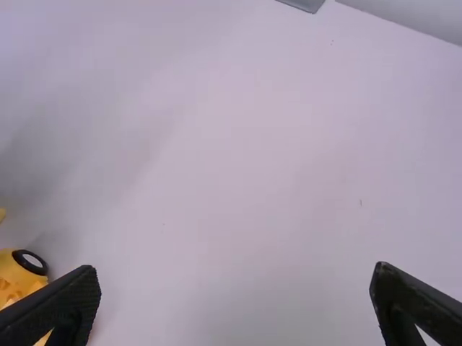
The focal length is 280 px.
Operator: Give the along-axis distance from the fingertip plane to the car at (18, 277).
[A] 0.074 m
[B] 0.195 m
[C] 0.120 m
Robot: [A] 0.074 m
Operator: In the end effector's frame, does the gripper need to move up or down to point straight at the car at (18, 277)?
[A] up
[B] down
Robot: [B] down
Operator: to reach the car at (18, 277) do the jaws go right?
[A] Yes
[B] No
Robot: [B] No
